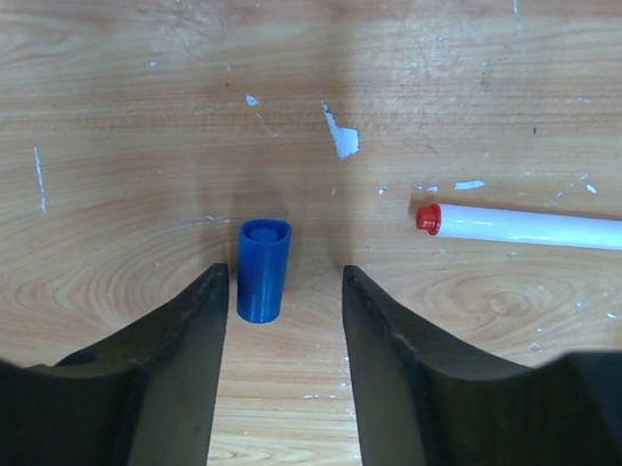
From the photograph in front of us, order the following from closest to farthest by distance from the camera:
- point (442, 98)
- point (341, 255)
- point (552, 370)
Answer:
point (552, 370)
point (442, 98)
point (341, 255)

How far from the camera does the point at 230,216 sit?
142 mm

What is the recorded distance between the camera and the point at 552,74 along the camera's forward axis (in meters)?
0.12

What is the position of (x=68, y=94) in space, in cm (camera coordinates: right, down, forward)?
(-6.8, -3.9, 12.1)

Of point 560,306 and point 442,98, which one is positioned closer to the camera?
point 442,98

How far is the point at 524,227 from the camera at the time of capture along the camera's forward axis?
0.456 feet

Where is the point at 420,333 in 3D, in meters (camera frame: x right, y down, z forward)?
(0.022, 0.020, 0.092)

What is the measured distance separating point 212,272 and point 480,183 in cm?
8.6

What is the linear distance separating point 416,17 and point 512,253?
3.25 inches

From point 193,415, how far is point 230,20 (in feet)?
0.32

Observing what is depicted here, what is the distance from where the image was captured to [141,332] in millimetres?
89

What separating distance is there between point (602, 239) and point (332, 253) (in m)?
0.08

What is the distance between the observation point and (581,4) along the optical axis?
11.5 cm

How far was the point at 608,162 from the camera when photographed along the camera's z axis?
137mm

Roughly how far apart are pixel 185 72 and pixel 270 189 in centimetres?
4.2

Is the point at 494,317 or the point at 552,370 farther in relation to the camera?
the point at 494,317

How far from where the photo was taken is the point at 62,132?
0.13 metres

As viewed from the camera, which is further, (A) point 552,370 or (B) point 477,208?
(B) point 477,208

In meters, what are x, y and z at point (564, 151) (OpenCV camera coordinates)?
(0.075, -0.024, 0.135)

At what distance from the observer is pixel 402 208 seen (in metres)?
0.14

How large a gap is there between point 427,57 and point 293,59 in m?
0.04

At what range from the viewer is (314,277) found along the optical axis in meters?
0.15

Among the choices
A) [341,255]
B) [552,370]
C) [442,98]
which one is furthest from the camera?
[341,255]
